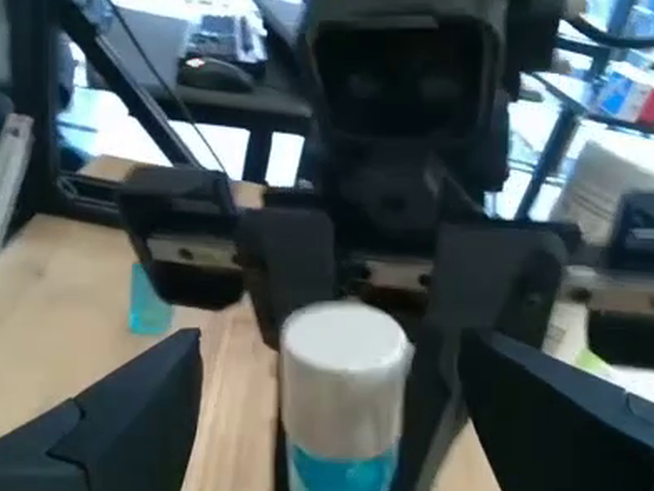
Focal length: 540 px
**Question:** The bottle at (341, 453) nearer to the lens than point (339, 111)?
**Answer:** yes

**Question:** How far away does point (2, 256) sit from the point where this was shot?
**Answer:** Point (2, 256) lies at roughly 19.2 in from the camera.

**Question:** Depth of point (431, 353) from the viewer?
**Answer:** From the viewpoint of this photo, point (431, 353) is 5.0 in away.

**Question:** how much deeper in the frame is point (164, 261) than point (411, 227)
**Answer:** Seen from the camera, point (164, 261) lies further off than point (411, 227) by about 1.1 in.

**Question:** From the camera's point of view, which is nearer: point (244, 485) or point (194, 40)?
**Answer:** Of point (244, 485) and point (194, 40), the lower depth value goes to point (244, 485).

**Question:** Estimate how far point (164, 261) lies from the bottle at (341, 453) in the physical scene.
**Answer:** The distance from the bottle at (341, 453) to point (164, 261) is 4.7 in.

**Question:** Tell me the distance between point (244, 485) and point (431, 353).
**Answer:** From point (244, 485) to point (431, 353) it is 10.5 in.

